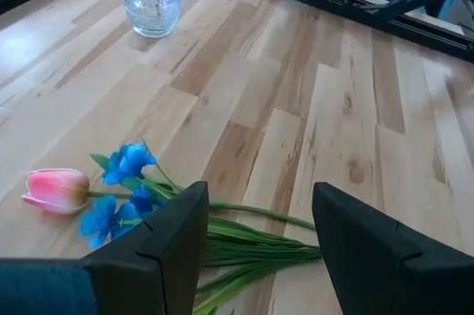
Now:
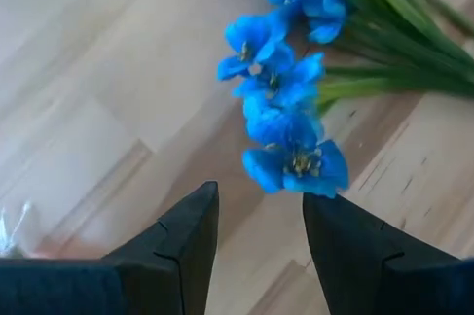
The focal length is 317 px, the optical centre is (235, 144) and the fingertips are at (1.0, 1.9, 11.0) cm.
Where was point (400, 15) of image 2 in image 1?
[233, 236]
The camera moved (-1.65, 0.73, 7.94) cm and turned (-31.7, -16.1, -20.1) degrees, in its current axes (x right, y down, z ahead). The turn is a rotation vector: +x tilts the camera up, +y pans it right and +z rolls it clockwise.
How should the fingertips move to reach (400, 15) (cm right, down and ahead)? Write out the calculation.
In image 1: (233, 236)
Lens distortion: small
With the camera's turn undone = (233, 236) rotated by (31.7, 16.1, 20.1) degrees = (324, 69)
Parallax in x = 324 - 400 = -76 px
Pixels from centre = 324 - 235 = 89 px
Depth = (focal length · move right - pixels from centre · move ahead) / parallax = (317 · (-1.65) - 89 · 7.94) / (-76) = (-523.05 - 706.66) / (-76) = -1229.71 / (-76) = 16.2 cm
Right of the camera = (x - centre x) · depth / focal length = (400 - 235) · 16.2 / 317 = 8.4 cm
Down from the camera = (y - centre y) · depth / focal length = (15 - 144) · 16.2 / 317 = -6.6 cm
From the fingertips = (right, down, depth) - fingertips = (8.4, -6.6, 16.2) - (1.0, 1.9, 11.0) = (7.4, -8.5, 5.2) cm
Between the fingers? no
